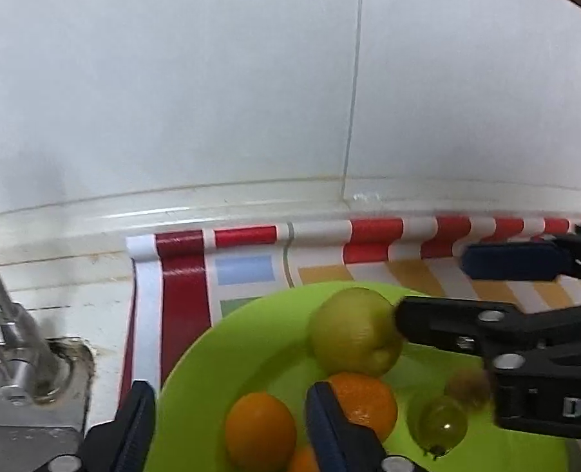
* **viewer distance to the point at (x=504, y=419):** 8 centimeters
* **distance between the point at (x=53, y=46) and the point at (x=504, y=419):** 27 centimeters
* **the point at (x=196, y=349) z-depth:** 20 centimeters
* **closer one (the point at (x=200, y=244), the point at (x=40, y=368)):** the point at (x=40, y=368)
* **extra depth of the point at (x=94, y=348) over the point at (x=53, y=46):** 3 centimeters
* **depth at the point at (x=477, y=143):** 30 centimeters
